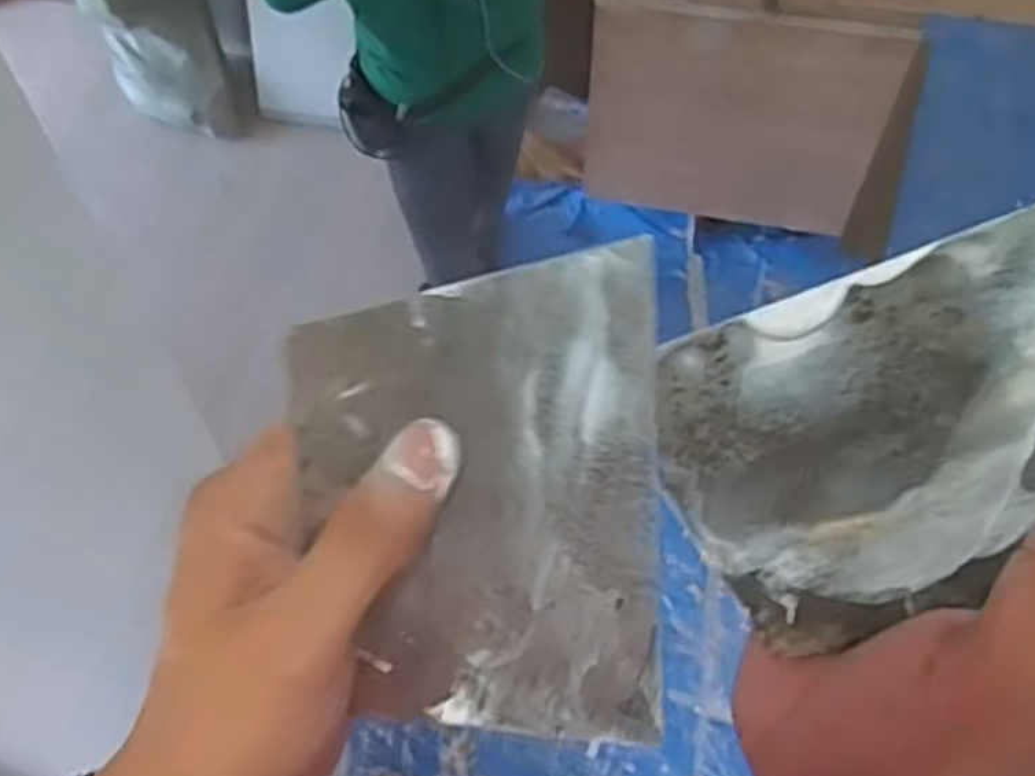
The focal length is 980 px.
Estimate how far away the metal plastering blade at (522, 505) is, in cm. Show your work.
Edges: (541, 259), (541, 738)
Real size ≈ 13.3 cm
Apparent size = 738 - 259 = 479 px
Depth = focal length · real size / apparent size = 980 · 13.3 / 479 = 27.2 cm
